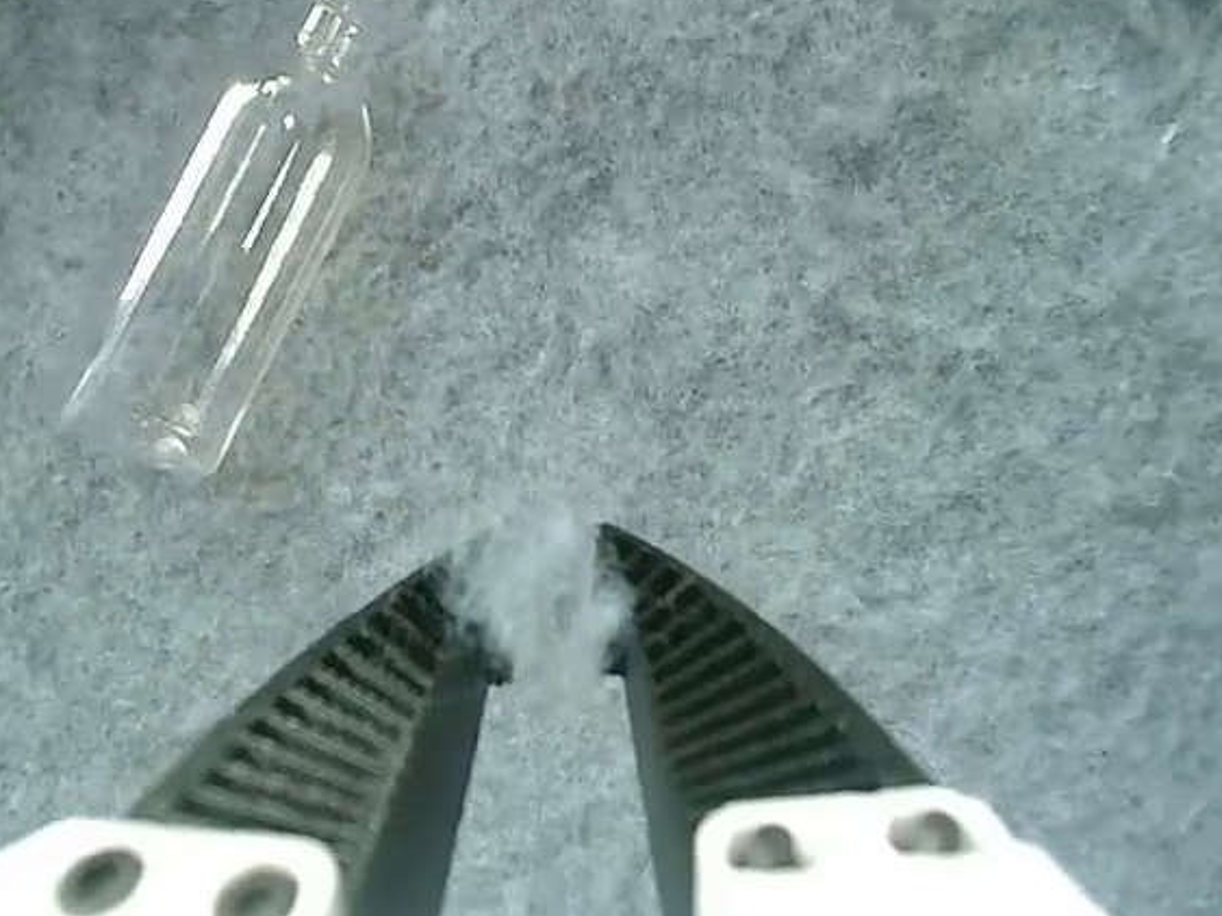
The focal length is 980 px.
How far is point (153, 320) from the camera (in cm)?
25.2
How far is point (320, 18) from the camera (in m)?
0.25
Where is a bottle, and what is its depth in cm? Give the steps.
Pixel: (239, 239)
Opposite edges: (131, 454), (351, 21)
Size in the image = √((351 − 131)² + (454 − 21)²) = 486 px
Real size ≈ 12.3 cm
Distance from the camera = focal length × real size / size in the image = 980 × 12.3 / 486 = 24.8 cm
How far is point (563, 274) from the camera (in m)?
0.23
